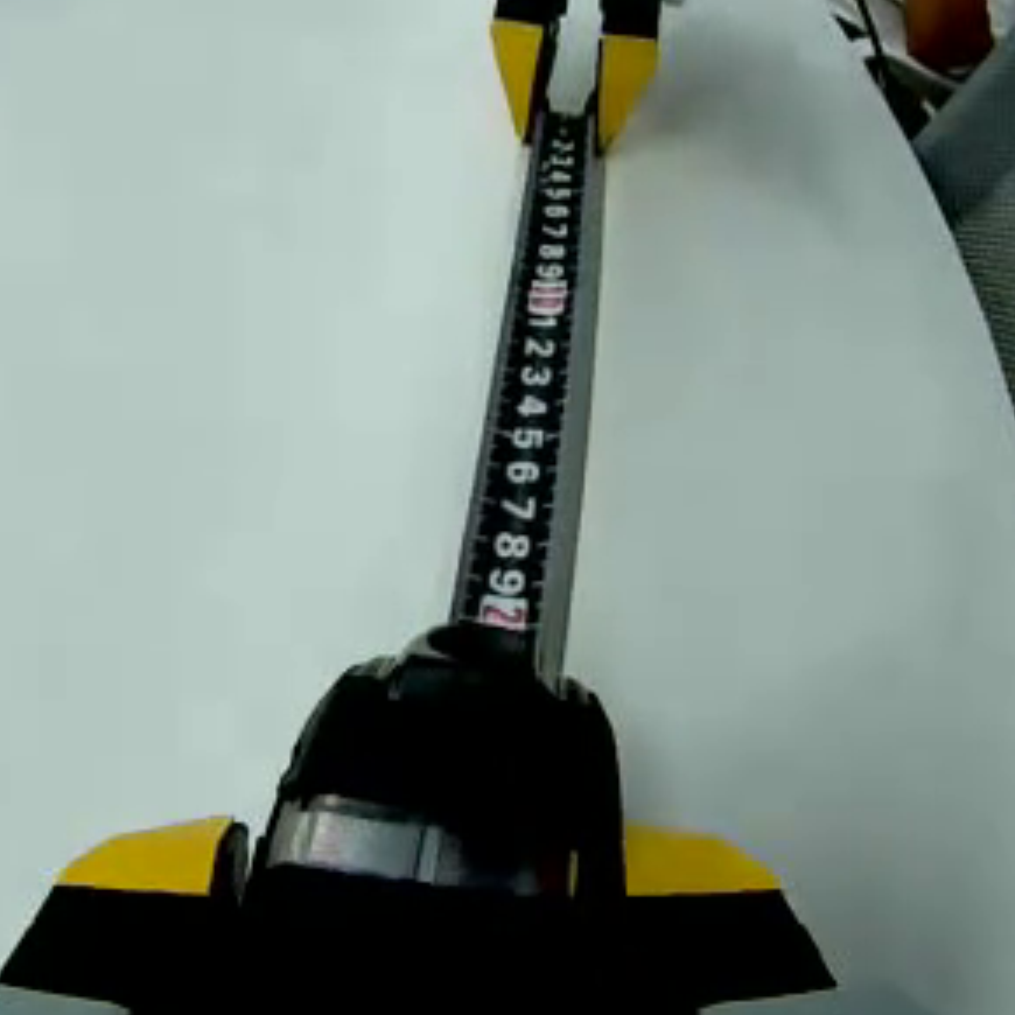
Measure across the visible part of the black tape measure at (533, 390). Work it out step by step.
Actual span ≈ 2.7 cm
Edges: (491, 386), (585, 397)
Span in the image = √((585 − 491)² + (397 − 386)²) = 95 px
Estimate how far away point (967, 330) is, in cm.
21.9
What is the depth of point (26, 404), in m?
0.222
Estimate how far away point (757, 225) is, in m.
0.247
